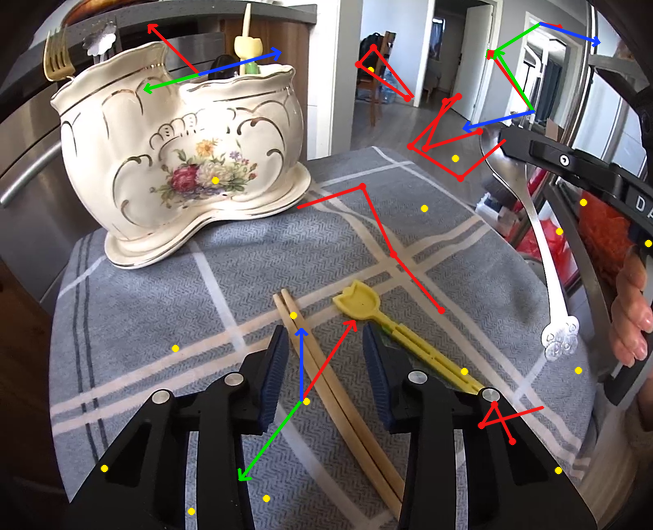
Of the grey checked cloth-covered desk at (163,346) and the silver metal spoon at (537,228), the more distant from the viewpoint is the grey checked cloth-covered desk.
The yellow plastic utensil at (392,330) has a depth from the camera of 0.14 m.
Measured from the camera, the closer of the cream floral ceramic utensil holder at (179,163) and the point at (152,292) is the cream floral ceramic utensil holder at (179,163).
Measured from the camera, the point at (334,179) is 0.24 m away.
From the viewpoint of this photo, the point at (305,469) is 0.09 m away.
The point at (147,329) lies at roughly 0.13 m from the camera.
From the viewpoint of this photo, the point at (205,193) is 0.15 m away.
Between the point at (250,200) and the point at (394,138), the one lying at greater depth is the point at (394,138).
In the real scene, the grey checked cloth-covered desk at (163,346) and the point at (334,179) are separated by 0.21 m, point to point.
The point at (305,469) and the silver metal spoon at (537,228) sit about 0.17 m from each other.
